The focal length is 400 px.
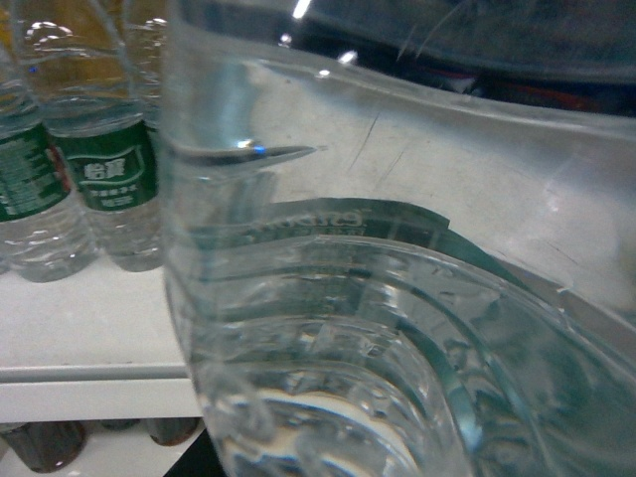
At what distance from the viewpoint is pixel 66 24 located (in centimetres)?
20.8

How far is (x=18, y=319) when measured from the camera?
287 millimetres

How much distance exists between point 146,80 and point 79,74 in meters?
0.04

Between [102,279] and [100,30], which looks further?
[102,279]

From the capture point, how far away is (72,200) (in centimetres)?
29.0

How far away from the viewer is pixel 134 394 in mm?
251

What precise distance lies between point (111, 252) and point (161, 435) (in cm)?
27.8

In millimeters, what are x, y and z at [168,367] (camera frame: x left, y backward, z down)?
(100, -251, 77)

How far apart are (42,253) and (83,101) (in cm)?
12.5

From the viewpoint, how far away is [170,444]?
1.628ft

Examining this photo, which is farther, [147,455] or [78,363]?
[147,455]

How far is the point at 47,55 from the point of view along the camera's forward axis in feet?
0.70

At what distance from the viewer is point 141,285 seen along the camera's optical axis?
311mm

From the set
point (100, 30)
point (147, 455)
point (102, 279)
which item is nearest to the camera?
point (100, 30)

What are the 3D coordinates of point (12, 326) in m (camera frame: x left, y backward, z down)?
(0.224, -0.282, 0.057)

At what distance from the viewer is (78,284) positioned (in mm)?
315

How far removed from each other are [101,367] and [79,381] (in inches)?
0.64

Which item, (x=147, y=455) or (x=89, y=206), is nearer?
(x=89, y=206)

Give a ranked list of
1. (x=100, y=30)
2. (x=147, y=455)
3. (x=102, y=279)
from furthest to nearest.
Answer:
(x=147, y=455) → (x=102, y=279) → (x=100, y=30)

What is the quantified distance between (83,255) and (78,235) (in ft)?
0.07

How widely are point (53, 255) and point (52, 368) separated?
0.09m

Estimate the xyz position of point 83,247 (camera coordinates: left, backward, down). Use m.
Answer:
(0.190, -0.310, 0.001)

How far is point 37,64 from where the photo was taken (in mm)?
216
